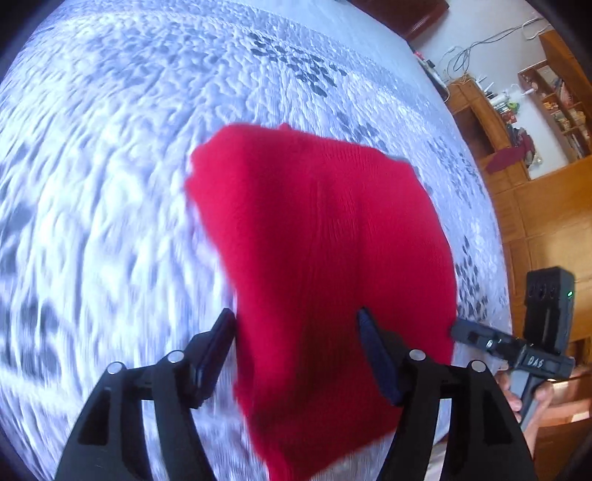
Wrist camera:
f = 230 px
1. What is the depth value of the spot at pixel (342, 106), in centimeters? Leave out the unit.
27.4
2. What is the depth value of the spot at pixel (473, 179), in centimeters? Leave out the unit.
48.6
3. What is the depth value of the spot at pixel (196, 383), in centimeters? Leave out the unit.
6.5
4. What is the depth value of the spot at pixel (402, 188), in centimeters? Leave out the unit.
21.1
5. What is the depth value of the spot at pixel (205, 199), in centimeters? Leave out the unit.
13.0
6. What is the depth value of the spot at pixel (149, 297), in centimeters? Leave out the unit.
10.9
